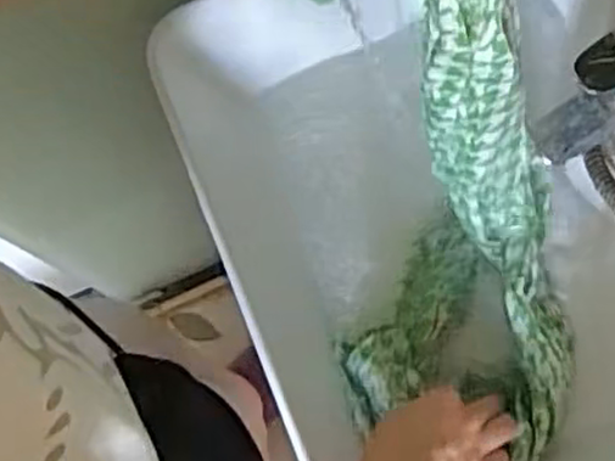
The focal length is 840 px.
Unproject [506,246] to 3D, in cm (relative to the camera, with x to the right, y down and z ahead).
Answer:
(14.4, 1.1, 59.9)

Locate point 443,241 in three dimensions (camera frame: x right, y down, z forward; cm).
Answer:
(10.5, 0.8, 63.9)

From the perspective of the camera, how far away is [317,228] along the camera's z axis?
0.659 meters

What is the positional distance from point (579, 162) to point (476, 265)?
0.116 meters

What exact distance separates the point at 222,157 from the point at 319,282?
0.129m

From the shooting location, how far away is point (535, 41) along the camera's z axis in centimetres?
67.2

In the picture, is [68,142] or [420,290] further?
[68,142]

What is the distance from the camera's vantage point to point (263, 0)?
0.619m

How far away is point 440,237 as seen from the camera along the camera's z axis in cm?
64.0

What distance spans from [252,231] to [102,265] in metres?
0.261

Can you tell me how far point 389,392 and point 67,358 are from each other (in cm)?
26.0

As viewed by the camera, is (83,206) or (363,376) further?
(83,206)

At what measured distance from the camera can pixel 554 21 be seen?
0.664 m

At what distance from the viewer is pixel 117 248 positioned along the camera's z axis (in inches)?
33.90

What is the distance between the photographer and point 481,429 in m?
0.541

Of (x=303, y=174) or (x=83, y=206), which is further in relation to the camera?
(x=83, y=206)

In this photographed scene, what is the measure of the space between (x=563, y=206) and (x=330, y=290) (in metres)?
0.192

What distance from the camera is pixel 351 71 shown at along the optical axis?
26.43 inches

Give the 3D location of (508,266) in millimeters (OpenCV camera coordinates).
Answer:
(144, 26, 595)

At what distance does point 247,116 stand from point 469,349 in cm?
25.3

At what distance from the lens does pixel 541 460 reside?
572 mm

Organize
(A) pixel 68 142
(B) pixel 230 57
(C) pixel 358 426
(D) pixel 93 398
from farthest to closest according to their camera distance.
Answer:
(A) pixel 68 142 > (B) pixel 230 57 > (C) pixel 358 426 > (D) pixel 93 398

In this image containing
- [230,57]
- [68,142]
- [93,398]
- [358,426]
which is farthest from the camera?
[68,142]
